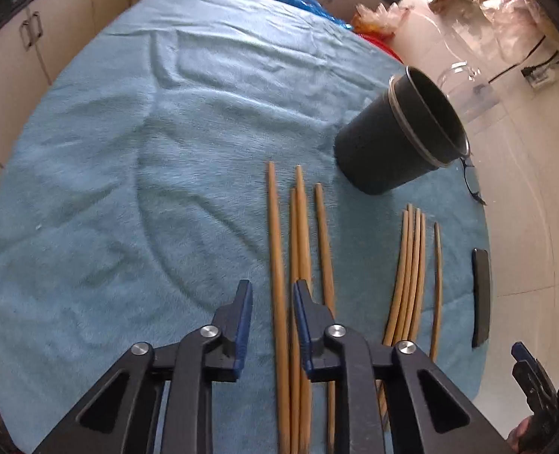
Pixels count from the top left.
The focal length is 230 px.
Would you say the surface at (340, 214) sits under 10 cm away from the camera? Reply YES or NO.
NO

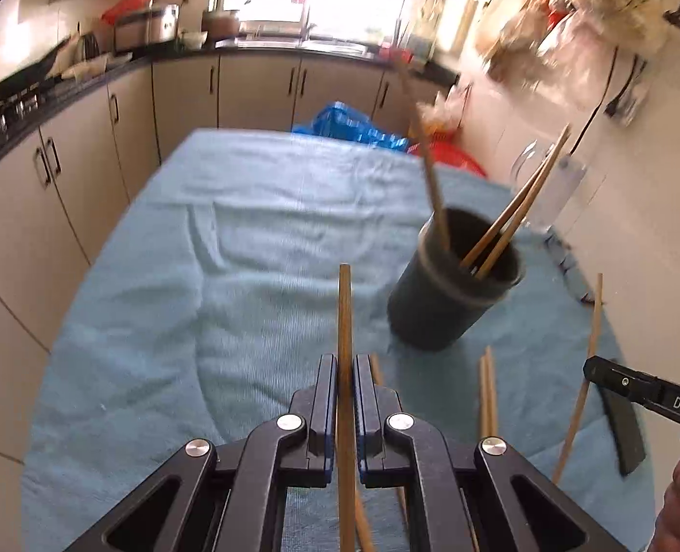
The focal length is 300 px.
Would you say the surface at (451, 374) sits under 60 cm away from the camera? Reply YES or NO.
YES

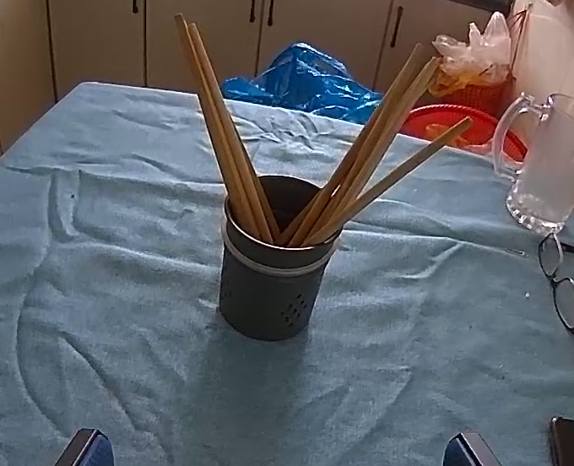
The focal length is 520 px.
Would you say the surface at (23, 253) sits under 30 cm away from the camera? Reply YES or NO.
NO

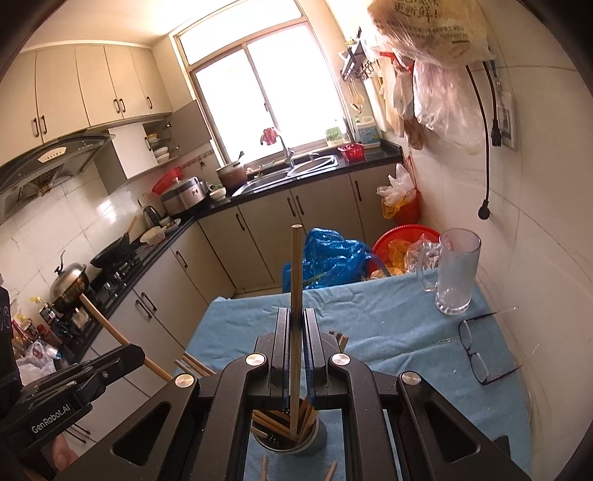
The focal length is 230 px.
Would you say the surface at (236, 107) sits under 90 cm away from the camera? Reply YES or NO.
NO

